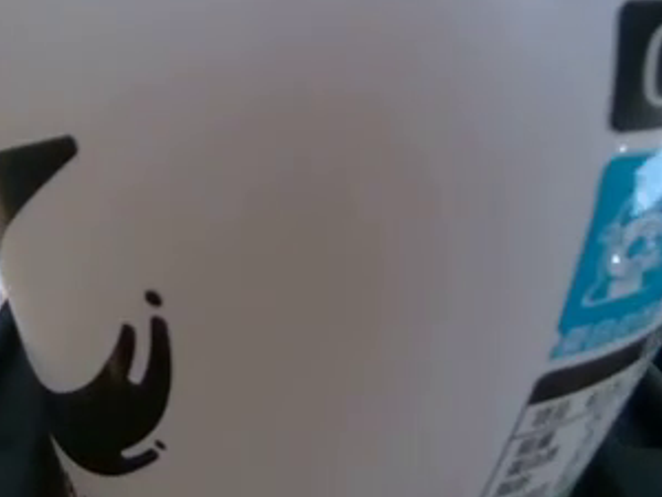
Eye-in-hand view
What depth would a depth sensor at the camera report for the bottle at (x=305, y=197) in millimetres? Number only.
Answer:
53
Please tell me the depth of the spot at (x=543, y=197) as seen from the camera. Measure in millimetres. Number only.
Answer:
55
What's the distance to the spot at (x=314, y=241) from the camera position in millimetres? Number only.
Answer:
55
